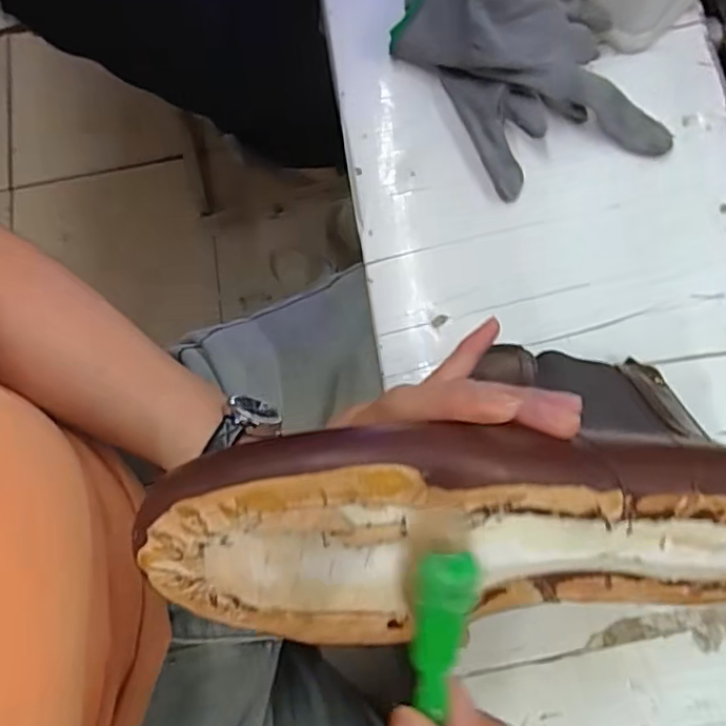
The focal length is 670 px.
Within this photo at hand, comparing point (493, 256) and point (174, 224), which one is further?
point (174, 224)

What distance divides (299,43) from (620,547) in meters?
0.640

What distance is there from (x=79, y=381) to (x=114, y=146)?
4.636 feet

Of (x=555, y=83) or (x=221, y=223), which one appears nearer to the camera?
(x=555, y=83)

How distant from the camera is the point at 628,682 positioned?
0.340 meters

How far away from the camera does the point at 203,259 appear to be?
1339mm

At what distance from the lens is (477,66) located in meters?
0.385

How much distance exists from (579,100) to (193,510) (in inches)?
12.46

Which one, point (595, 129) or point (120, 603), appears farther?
point (595, 129)

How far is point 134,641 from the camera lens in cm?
32.4

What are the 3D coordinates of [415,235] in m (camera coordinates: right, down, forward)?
(0.032, -0.078, 0.400)

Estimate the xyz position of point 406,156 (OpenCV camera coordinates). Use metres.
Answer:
(0.027, -0.129, 0.407)

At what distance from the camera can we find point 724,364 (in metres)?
0.364

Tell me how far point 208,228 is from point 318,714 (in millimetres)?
1010

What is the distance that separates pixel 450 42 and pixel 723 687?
0.378 m

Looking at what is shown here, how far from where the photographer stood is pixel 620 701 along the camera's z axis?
33.9cm

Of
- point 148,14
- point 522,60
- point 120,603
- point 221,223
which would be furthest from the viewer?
point 221,223

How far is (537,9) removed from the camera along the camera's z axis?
0.369m

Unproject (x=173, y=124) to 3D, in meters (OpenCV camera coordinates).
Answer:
(-0.434, -0.548, 1.513)

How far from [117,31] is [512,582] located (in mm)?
681

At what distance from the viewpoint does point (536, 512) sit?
8.31 inches

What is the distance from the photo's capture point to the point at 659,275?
0.378m

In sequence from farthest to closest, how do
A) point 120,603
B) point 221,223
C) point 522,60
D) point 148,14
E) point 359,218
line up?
point 221,223 > point 148,14 > point 359,218 > point 522,60 > point 120,603
